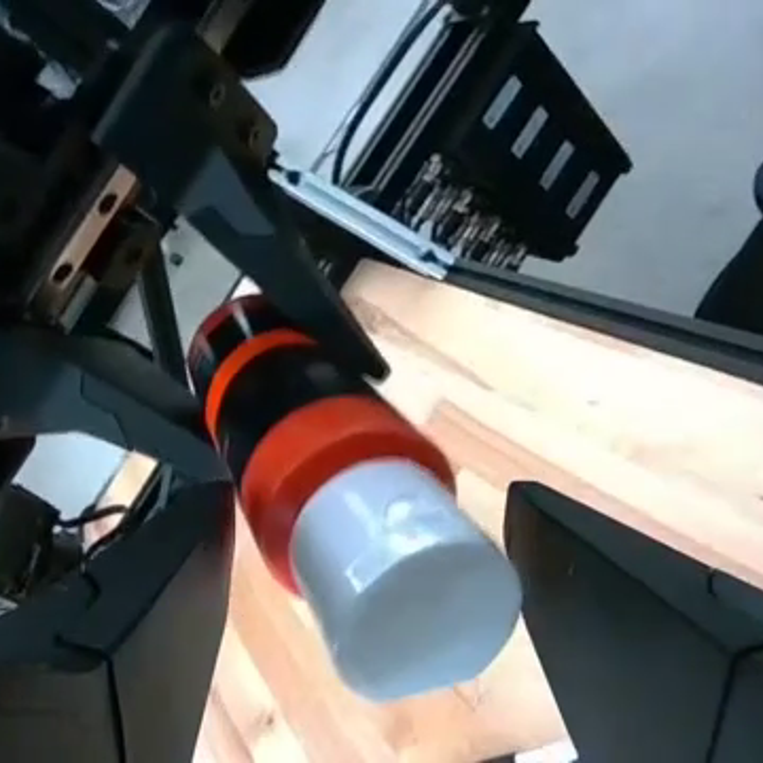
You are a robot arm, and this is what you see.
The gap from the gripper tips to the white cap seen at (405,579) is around 3 cm.
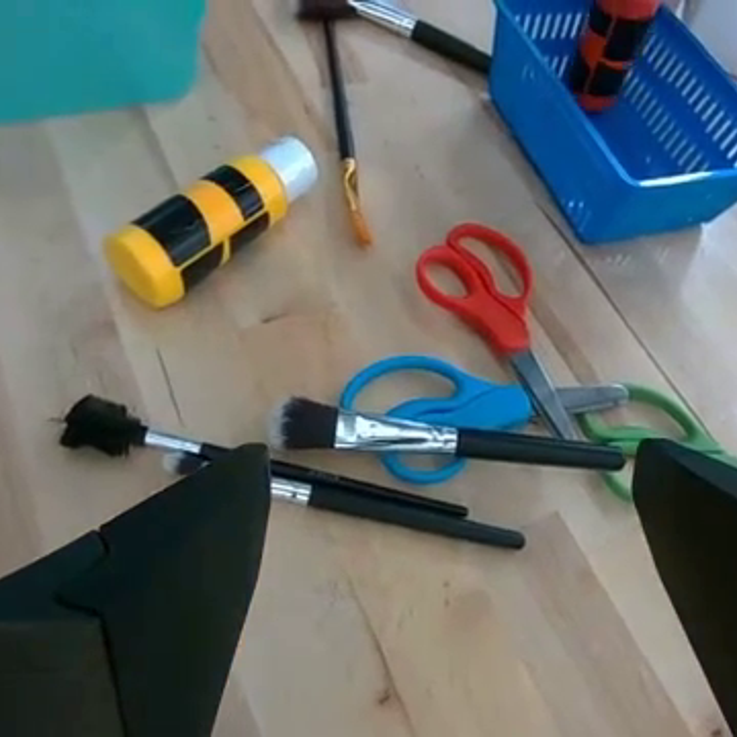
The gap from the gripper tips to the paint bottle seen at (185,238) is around 20 cm.
